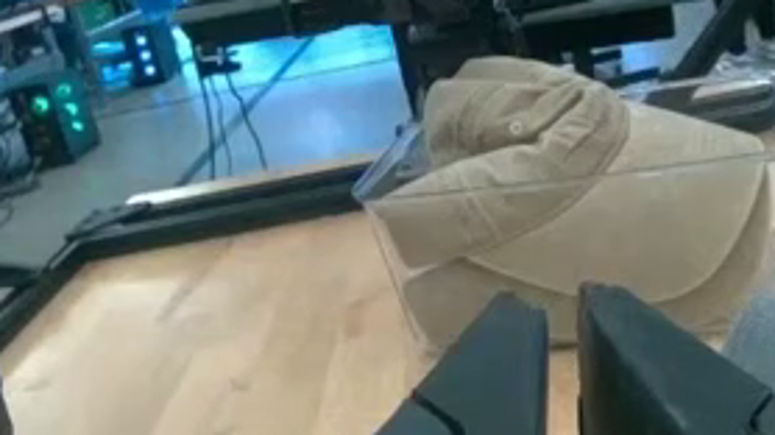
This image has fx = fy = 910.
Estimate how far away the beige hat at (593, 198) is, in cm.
47.2
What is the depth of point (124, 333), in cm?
64.4
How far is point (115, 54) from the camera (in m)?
5.426
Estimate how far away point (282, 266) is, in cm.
70.4
